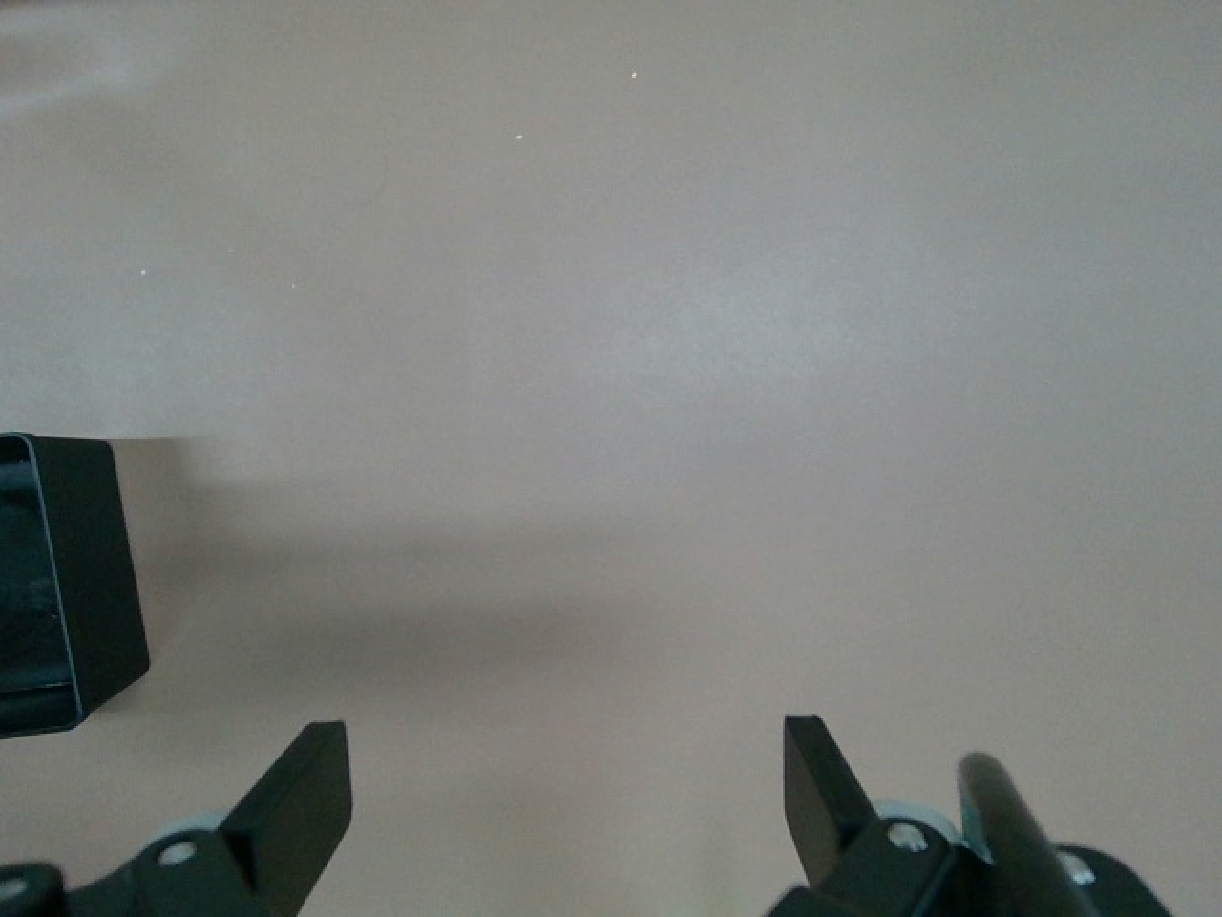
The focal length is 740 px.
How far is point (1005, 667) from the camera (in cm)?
67.1
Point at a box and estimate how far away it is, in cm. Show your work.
Pixel: (65, 585)
Opposite edges: (75, 440), (75, 726)
Size in the image = 726 − 440 = 286 px
Actual size ≈ 24.0 cm
Depth = focal length × actual size / size in the image = 740 × 24.0 / 286 = 62.1 cm
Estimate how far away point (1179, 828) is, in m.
0.678
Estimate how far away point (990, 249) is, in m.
0.642
